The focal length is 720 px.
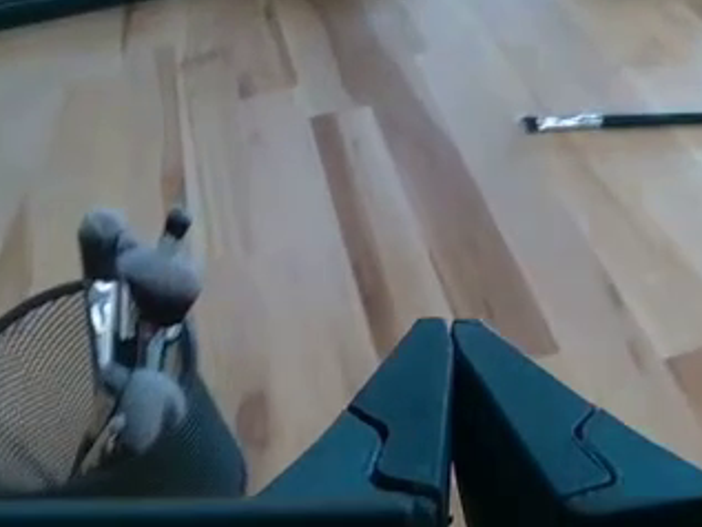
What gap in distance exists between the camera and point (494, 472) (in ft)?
0.258

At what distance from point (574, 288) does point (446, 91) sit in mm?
190

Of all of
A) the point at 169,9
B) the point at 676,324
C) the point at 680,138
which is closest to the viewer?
the point at 676,324

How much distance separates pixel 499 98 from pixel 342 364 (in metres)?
0.232

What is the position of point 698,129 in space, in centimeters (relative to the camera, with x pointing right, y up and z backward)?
(22.3, 8.6, -44.2)

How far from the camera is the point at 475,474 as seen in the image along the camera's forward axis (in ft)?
0.287

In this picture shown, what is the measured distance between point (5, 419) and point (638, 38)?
472mm

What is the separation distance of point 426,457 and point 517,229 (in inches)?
14.02

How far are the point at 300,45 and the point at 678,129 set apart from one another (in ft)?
0.947

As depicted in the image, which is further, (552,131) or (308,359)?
(552,131)

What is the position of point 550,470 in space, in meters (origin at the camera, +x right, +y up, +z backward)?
(0.018, -0.018, -0.063)

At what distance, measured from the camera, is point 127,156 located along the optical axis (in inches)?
19.51

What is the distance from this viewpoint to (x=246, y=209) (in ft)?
1.464

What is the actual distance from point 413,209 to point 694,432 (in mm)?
194

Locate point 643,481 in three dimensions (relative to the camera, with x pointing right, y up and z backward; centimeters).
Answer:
(2.5, -1.8, -6.0)

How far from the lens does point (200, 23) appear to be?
1.974 ft

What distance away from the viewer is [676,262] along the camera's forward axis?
1.238 ft

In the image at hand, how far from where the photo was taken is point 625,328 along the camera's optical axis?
0.355 meters

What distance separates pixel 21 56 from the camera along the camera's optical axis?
0.602 m

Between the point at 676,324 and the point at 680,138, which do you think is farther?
the point at 680,138

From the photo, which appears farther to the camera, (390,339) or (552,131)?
(552,131)

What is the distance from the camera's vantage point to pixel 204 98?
1.740ft

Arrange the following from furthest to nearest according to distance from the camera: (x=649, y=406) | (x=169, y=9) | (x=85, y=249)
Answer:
(x=169, y=9), (x=649, y=406), (x=85, y=249)
